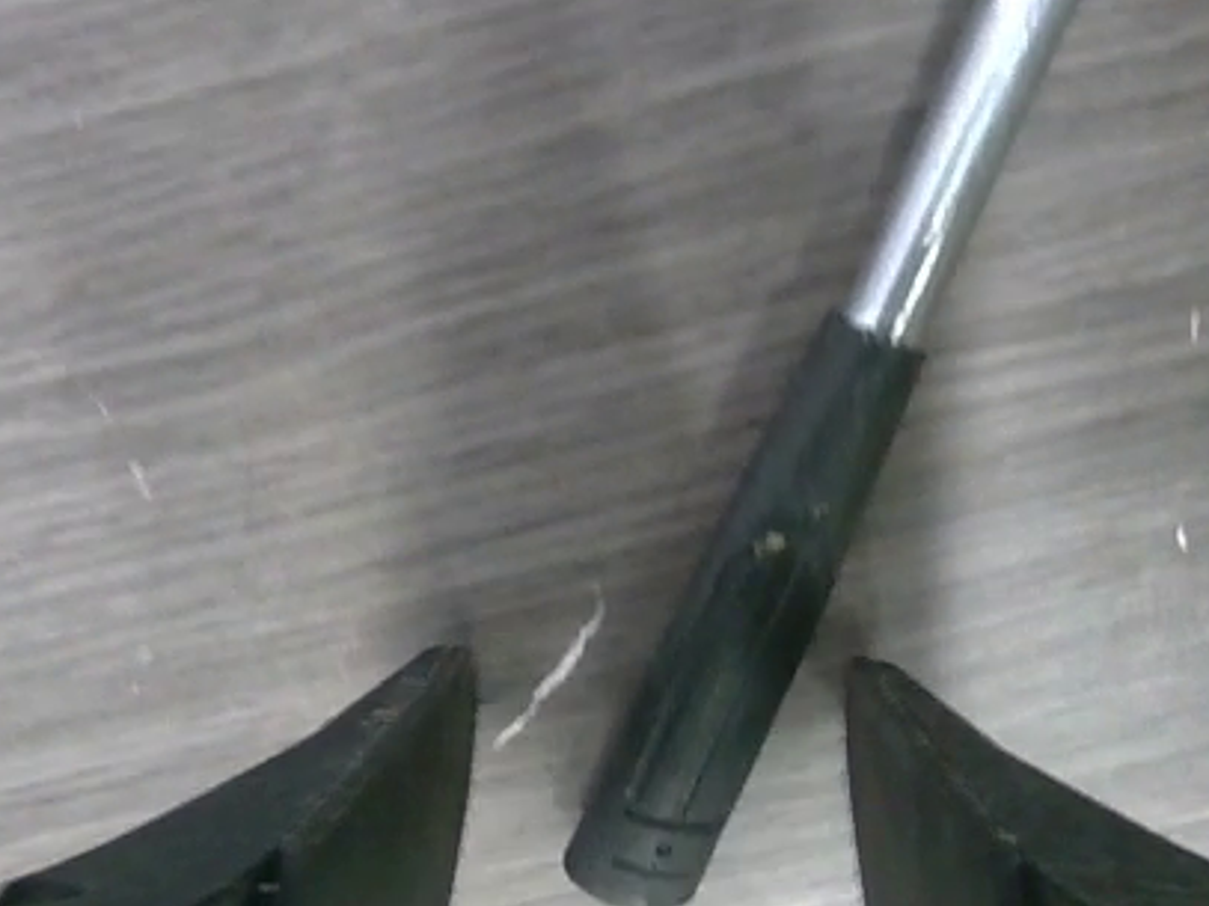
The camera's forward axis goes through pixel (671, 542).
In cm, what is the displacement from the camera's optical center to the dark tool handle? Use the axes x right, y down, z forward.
0.6, 1.4, 13.8

